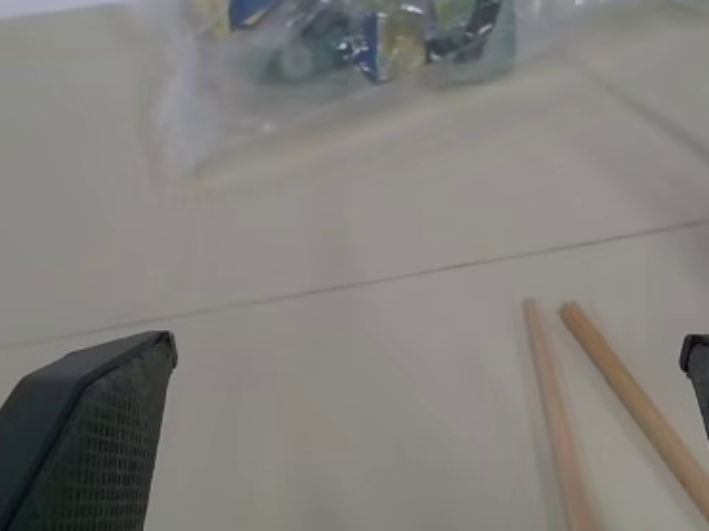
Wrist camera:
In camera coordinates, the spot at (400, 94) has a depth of 440 mm.
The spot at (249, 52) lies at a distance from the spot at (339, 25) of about 55 mm.
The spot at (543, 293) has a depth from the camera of 302 mm.
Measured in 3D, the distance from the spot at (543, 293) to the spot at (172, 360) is 222 mm.
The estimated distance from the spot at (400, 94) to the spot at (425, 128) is 38 mm.
